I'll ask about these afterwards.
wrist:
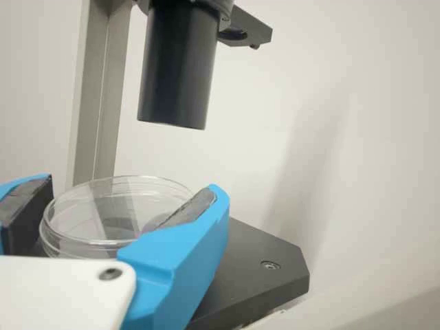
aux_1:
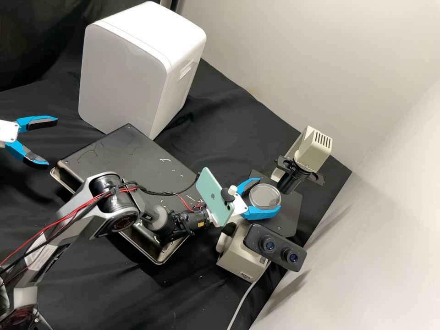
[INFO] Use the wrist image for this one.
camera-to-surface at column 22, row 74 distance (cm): 71.2
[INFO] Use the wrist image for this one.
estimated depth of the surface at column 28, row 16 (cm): 67.7
